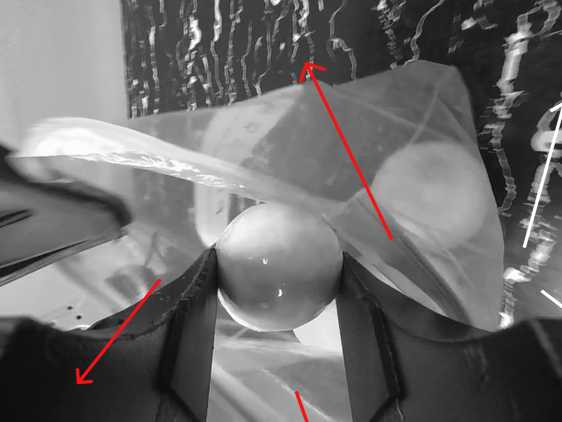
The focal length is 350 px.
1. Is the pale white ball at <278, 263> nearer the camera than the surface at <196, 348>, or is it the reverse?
surface at <196, 348>
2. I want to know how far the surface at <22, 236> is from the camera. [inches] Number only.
5.7
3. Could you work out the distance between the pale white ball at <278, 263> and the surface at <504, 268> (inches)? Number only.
8.7
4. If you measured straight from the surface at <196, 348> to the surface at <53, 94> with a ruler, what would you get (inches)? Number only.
27.7
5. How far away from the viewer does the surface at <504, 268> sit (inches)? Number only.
10.3
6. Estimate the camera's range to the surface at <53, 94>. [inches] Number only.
24.4
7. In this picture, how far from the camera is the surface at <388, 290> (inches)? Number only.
3.9
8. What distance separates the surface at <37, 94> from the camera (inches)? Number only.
23.8
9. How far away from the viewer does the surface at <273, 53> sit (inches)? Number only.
15.1
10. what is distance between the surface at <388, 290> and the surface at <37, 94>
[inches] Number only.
28.6
